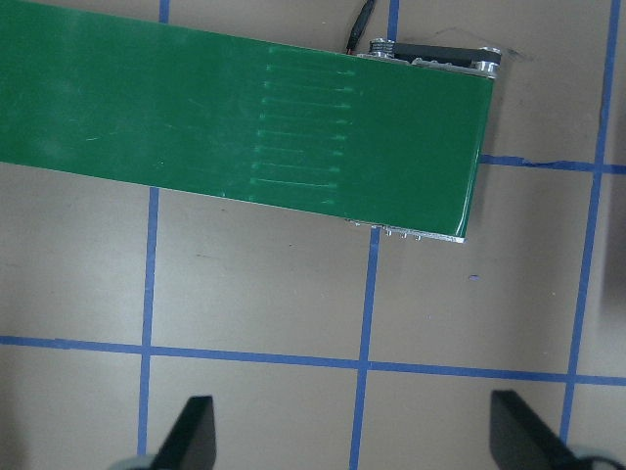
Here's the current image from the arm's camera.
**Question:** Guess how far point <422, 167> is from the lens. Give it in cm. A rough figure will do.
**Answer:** Roughly 43 cm from the viewpoint.

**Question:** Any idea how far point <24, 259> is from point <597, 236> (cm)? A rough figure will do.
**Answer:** 64 cm

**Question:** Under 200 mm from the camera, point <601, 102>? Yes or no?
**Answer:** No

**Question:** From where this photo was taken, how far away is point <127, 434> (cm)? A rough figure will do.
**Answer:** 51 cm, roughly.

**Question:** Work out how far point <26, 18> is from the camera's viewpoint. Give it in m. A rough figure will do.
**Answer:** I'd estimate 0.41 m.

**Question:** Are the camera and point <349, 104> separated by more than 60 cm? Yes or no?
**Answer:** No

